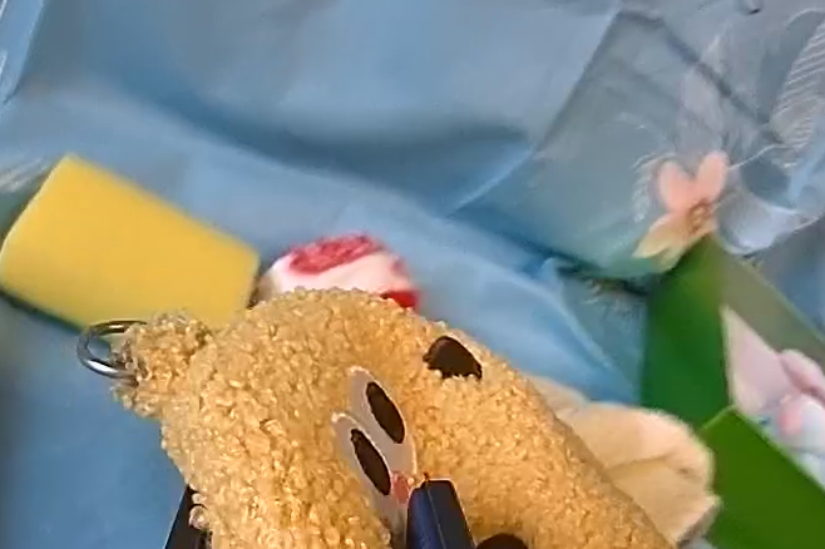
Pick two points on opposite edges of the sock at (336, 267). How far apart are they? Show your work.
Real size ≈ 6.2 cm
Endpoints: (272, 263), (409, 273)
Apparent size = sqrt((409 - 272)^2 + (273 - 263)^2) = 137 px
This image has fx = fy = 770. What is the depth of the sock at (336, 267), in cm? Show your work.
Depth = focal length * real size / apparent size = 770 * 6.2 / 137 = 34.8 cm
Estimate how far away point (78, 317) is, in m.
0.268
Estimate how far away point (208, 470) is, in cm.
10.4
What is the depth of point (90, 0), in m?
0.326
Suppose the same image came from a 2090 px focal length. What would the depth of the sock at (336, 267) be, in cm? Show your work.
Depth = focal length * real size / apparent size = 2090 * 6.2 / 137 = 94.6 cm
